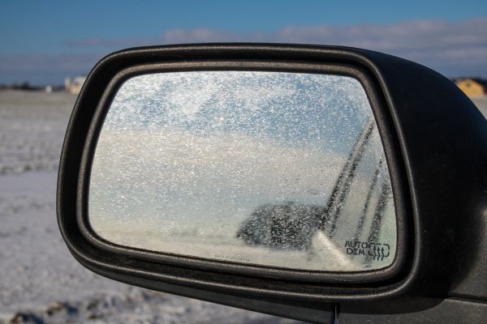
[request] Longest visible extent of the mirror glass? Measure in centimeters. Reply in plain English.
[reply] From one end to the other, the mirror glass is roughly 17.9 cm.
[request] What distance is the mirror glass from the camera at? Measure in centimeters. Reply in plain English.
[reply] The distance between the lens and the mirror glass is 56.6 cm.
